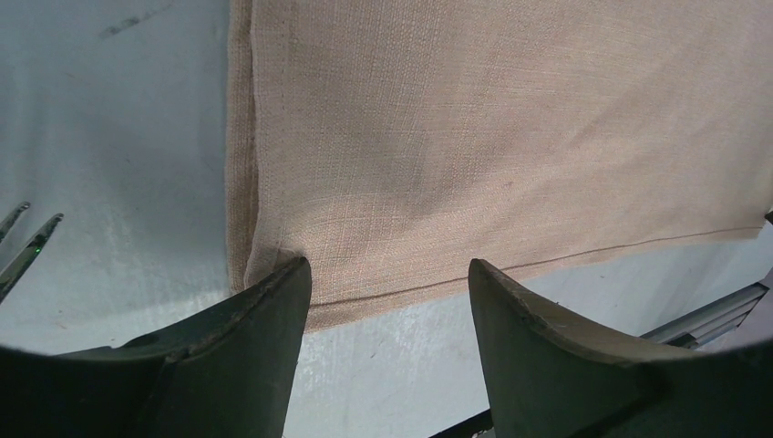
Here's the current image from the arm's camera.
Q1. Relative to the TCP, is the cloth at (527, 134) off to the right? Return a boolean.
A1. True

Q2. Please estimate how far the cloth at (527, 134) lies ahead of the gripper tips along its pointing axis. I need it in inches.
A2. 2.3 in forward.

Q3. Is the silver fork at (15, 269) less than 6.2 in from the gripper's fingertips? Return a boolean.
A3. True

